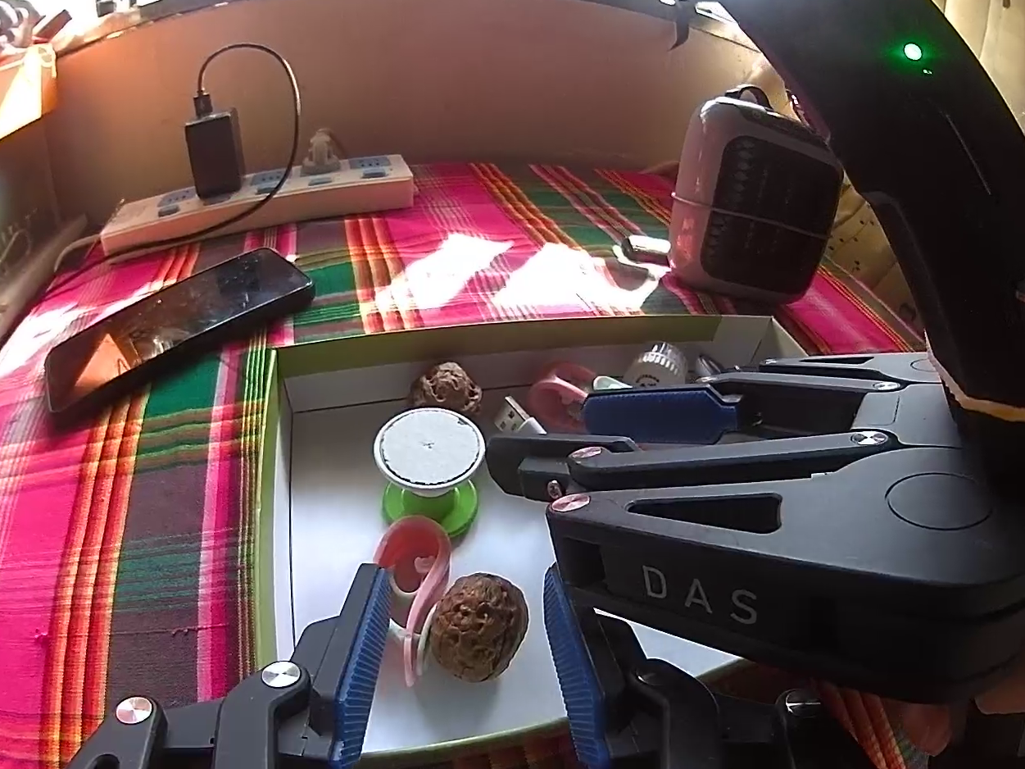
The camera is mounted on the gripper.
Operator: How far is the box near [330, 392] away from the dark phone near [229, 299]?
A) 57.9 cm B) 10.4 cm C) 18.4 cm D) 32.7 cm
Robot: B
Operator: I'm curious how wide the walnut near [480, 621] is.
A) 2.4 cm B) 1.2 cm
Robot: A
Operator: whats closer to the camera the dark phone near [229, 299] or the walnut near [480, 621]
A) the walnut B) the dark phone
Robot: A
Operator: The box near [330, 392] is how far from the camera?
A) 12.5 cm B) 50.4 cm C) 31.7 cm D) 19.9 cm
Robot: D
